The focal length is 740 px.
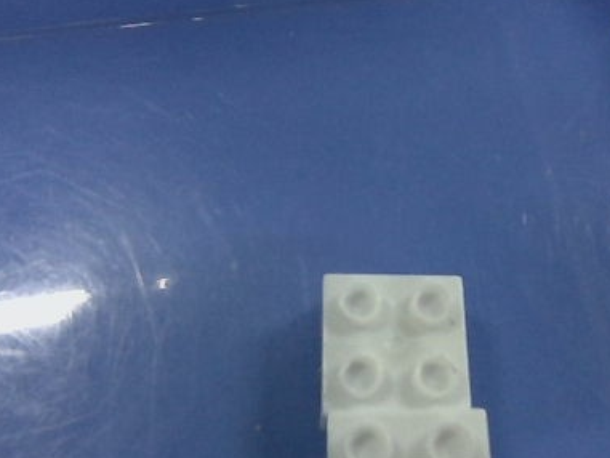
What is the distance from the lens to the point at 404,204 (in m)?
0.200

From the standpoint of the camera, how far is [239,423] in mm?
176

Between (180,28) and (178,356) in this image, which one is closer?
(178,356)

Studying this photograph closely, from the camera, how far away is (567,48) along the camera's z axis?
22.1 centimetres

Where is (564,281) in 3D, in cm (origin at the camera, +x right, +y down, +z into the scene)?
(6.8, 1.4, 19.0)

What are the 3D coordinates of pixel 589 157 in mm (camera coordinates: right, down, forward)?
(80, -20, 206)

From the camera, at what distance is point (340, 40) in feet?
0.730

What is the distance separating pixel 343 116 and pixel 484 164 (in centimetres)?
4.2

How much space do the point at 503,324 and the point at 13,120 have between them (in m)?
0.143

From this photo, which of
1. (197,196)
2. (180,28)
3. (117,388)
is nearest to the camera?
(117,388)

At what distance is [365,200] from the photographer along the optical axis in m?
0.200

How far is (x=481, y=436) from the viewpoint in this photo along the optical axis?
145 mm

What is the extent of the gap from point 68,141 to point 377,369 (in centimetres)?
10.9

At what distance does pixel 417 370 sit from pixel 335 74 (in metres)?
0.099

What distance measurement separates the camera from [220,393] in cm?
17.9

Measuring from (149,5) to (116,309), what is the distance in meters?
0.092

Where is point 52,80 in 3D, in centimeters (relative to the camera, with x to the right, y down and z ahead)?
(-7.1, -4.2, 21.6)

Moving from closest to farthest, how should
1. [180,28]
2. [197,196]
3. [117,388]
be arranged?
[117,388]
[197,196]
[180,28]

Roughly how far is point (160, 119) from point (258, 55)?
3.5 cm

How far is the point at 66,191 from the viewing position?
20.2cm

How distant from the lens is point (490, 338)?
18.4 cm

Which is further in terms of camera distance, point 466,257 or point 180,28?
point 180,28

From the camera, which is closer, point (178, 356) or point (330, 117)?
point (178, 356)
